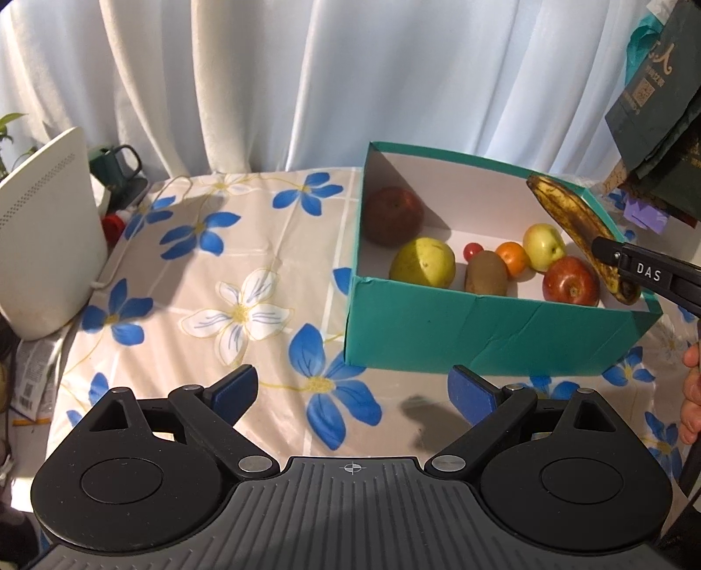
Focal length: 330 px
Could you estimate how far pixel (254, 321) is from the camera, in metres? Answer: 0.292 meters
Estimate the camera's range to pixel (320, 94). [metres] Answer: 0.387 meters
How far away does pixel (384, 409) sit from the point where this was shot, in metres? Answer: 0.251 meters
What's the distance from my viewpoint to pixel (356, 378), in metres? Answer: 0.267 meters
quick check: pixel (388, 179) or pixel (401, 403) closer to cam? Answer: pixel (401, 403)
